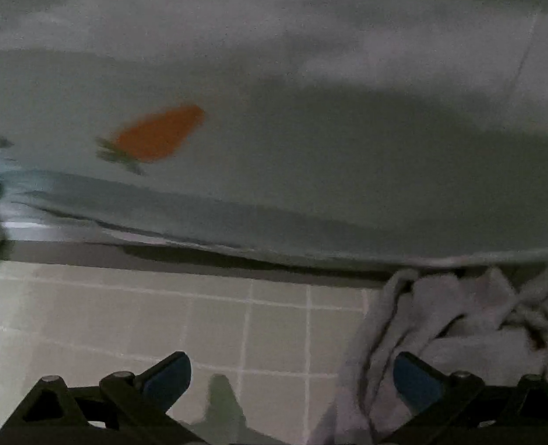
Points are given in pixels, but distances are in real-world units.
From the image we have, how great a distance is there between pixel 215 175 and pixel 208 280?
0.267ft

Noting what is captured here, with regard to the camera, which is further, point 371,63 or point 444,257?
point 444,257

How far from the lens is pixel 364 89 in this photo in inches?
4.29

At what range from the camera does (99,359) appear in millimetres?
164

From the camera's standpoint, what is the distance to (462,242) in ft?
0.547

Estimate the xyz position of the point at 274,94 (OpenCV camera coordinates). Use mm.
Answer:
(0, -48, 116)

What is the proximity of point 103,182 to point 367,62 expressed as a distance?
0.150 metres

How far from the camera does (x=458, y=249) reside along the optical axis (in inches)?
6.80

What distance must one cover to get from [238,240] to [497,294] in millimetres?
164

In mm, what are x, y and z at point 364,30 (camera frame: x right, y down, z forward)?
(29, -65, 94)

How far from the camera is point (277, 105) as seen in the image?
0.392 feet

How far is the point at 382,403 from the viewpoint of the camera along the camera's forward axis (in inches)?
5.56

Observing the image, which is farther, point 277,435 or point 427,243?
point 427,243

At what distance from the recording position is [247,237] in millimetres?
192

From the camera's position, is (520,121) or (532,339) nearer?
(520,121)

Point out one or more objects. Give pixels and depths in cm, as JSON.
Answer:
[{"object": "large pale garment", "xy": [292, 135], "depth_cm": 13.0}, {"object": "crumpled grey-white cloth", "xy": [468, 323], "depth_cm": 15.6}, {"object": "green grid mat", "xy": [161, 323], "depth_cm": 18.4}]

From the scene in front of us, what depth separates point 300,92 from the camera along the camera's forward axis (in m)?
0.114

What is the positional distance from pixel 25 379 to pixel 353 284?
22.7cm
